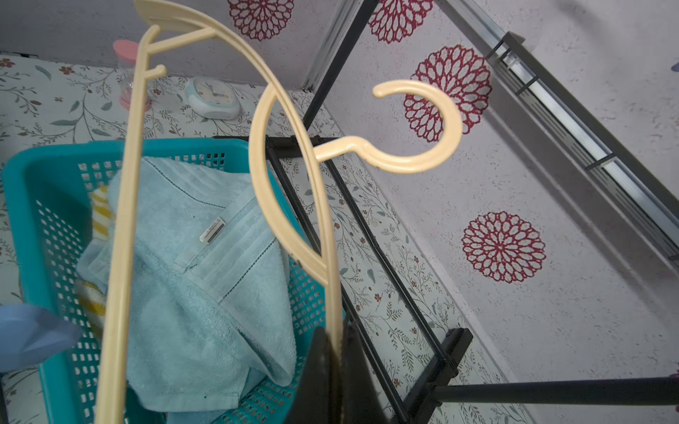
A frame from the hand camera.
[request] I want to know how far the spot at pixel (470, 19) is from the camera. I need it in cm.
[reply] ~50.4 cm
[request] How far does the spot at pixel (280, 255) lie from the point of view of this shot? I need it in cm.
[reply] ~31.3 cm
[request] How far into the scene is the spot at pixel (368, 201), counting from the camera? I need it in cm.
[reply] ~67.8 cm
[request] Estimate the camera's range to the spot at pixel (540, 122). I need it in cm.
[reply] ~48.2 cm
[request] Camera distance of the spot at pixel (546, 19)? I need it in cm.
[reply] ~44.4 cm
